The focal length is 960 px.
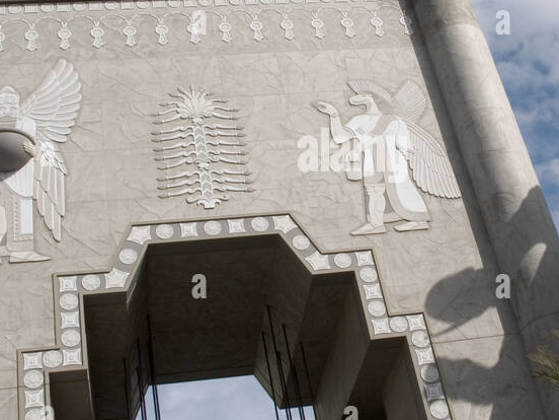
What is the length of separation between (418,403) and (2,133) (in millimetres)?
11423

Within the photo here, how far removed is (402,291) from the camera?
2214 cm

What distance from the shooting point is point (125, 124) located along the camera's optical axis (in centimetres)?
2420

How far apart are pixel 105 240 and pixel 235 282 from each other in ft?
12.9

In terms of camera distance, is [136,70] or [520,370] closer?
[520,370]

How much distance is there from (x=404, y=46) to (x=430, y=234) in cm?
623

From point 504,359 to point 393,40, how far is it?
9843mm

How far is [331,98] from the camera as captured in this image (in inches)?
986

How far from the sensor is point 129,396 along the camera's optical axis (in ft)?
89.9

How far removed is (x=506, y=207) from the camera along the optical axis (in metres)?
23.2

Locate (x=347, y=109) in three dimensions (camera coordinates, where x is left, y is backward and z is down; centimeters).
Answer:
(-178, -2493, -262)

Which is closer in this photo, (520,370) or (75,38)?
(520,370)

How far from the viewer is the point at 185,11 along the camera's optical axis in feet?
87.2

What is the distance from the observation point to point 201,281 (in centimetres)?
2439

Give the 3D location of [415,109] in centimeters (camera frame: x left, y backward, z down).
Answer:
(-361, -2525, -267)

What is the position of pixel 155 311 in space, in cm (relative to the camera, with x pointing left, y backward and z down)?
(326, -2583, 269)

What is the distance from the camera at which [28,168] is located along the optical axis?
76.5ft

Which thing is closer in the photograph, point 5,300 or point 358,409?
point 5,300

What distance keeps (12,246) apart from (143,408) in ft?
21.0

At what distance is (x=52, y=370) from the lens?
20.7m

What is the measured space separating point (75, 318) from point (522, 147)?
11.8 metres
